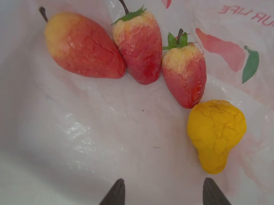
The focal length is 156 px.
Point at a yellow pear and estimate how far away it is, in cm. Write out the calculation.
Pixel: (216, 132)
Opposite edges: (198, 154), (229, 102)
Size in pixels = sqrt((229 - 198)^2 + (154 - 102)^2) = 61 px
Physical size ≈ 6.5 cm
Distance = focal length * physical size / size in pixels = 156 * 6.5 / 61 = 16.6 cm
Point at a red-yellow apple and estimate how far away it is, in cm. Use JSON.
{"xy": [82, 49], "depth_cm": 13.8}
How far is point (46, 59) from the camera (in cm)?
17.2
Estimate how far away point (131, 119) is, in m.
0.192
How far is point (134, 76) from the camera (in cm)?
18.2
